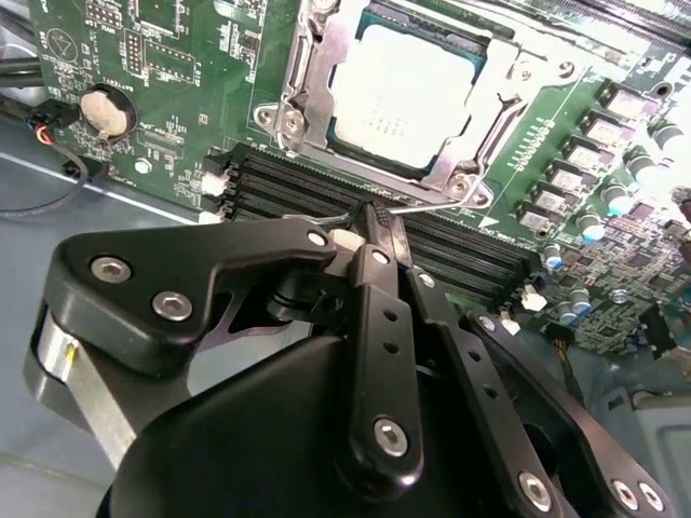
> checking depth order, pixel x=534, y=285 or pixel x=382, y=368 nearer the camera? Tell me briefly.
Weighing pixel x=534, y=285 against pixel x=382, y=368 for camera distance, the nearer is pixel x=382, y=368.
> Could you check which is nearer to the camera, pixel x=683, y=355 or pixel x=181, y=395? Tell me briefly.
Of pixel x=683, y=355 and pixel x=181, y=395, the lower depth value goes to pixel x=181, y=395.
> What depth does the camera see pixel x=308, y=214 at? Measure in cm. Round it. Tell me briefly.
The distance from the camera to pixel x=308, y=214 is 20 centimeters.
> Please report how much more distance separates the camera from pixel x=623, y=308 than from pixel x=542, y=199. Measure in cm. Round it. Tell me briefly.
The front-to-back separation from pixel x=542, y=199 back to pixel x=623, y=308 is 4 centimeters.
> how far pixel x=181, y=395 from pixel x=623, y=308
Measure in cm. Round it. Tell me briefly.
Straight-line distance, pixel x=181, y=395 to pixel x=623, y=308: 21 centimeters.
